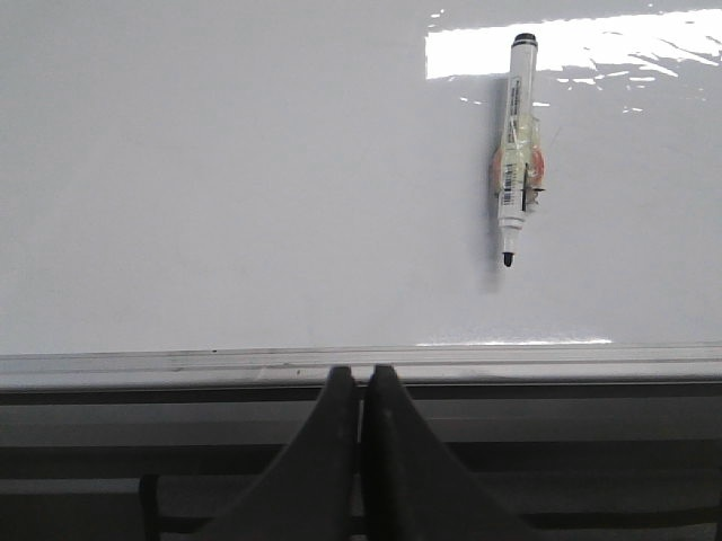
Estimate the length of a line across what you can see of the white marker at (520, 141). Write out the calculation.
True size ≈ 11.6 cm
Endpoints: (520, 35), (520, 231)
Apparent size = 231 - 35 = 196 px
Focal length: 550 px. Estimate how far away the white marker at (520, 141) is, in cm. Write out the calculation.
Depth = focal length · true size / apparent size = 550 · 11.6 / 196 = 32.6 cm
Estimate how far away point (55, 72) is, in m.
0.352
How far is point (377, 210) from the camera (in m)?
0.332
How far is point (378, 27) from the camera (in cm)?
35.6
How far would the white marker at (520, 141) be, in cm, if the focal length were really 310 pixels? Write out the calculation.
Depth = focal length · true size / apparent size = 310 · 11.6 / 196 = 18.3 cm
